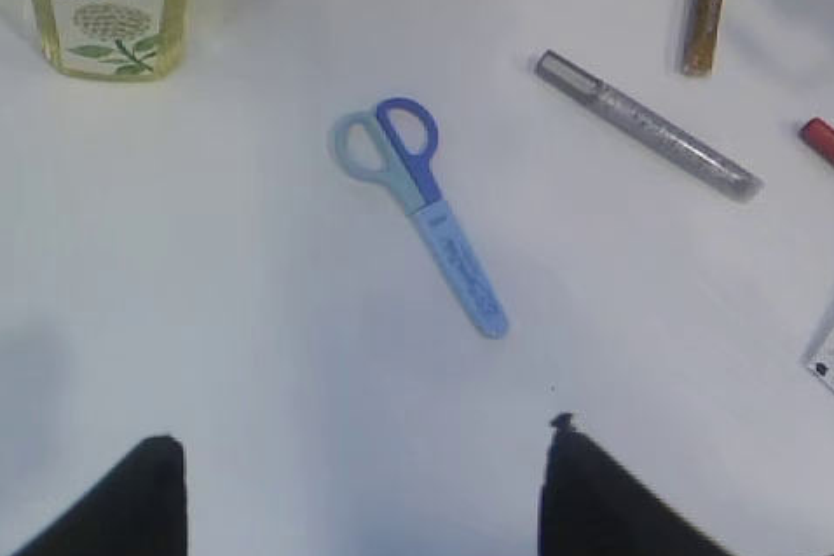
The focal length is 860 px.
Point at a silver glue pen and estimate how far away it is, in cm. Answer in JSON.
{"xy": [611, 105], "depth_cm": 43.0}
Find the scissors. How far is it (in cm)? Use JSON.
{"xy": [405, 175], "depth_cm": 39.4}
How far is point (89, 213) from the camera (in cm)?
35.9
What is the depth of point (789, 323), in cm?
43.0
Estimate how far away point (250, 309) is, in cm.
36.3
